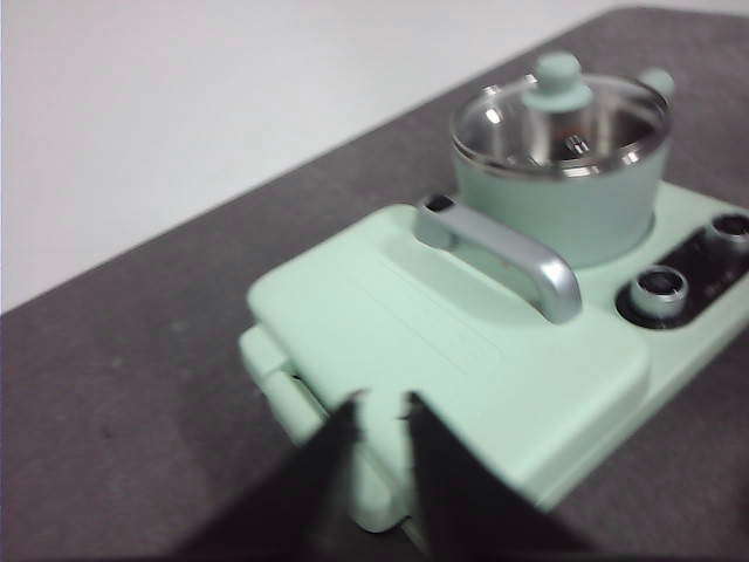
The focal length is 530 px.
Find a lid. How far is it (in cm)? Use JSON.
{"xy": [563, 122], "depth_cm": 38.4}
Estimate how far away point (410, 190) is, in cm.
64.4
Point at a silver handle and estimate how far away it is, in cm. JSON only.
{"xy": [446, 221], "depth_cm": 36.6}
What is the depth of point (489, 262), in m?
0.36
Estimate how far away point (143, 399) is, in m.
0.47
